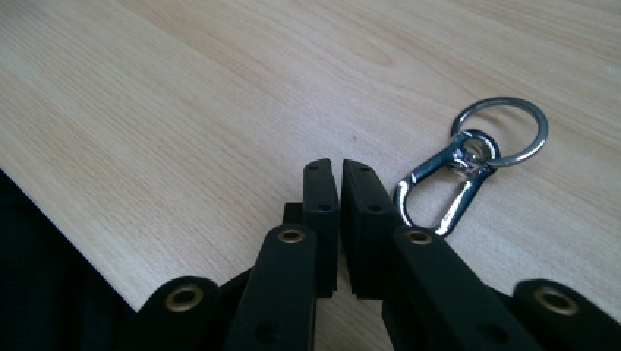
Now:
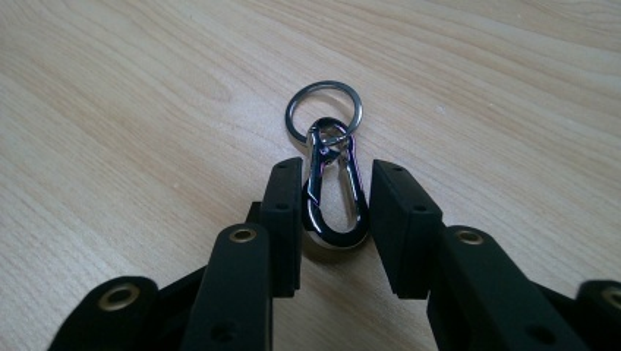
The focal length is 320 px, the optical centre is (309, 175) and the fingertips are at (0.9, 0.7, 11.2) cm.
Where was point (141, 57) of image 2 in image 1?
[301, 27]
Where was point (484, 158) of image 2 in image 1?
out of view
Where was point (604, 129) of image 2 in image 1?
out of view
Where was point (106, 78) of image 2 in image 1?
[274, 46]
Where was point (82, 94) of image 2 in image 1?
[255, 60]
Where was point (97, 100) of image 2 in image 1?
[268, 64]
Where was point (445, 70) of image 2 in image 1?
[610, 31]
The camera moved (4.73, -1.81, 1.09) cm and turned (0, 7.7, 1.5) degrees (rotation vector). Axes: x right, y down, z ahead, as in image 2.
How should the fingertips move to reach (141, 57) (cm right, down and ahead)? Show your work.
Same point in image 1: (301, 27)
Lens distortion: small
With the camera's turn undone = (301, 27) rotated by (0, -7.7, -1.5) degrees = (254, 26)
Shift in x = 254 - 141 = 113 px
Pixels from centre = 254 - 309 = -55 px
Depth = (focal length * move right - pixels from centre * move ahead) / shift = (320 * 4.73 - (-55) * 1.09) / 113 = (1513.6 - (-59.95)) / 113 = 1573.55 / 113 = 13.9 cm
Right of the camera = (x - centre x) * depth / focal length = (141 - 309) * 13.9 / 320 = -7.3 cm
Down from the camera = (y - centre y) * depth / focal length = (57 - 175) * 13.9 / 320 = -5.1 cm
Offset = (right, down, depth) - fingertips = (-7.3, -5.1, 13.9) - (0.9, 0.7, 11.2) = (-8.2, -5.8, 2.7) cm
Between the fingers? no
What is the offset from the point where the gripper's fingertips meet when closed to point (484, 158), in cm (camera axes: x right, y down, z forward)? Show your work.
Same point in image 1: out of view, so can't triangulate
Depth by eye ~ 12.3 cm
Right of the camera = (x - centre x) * depth / focal length = (484 - 309) * 12.3 / 320 = 6.7 cm
Down from the camera = (y - centre y) * depth / focal length = (158 - 175) * 12.3 / 320 = -0.7 cm
Offset = (right, down, depth) - fingertips = (6.7, -0.7, 12.3) - (0.9, 0.7, 11.2) = (5.8, -1.4, 1.1) cm
Between the fingers? no
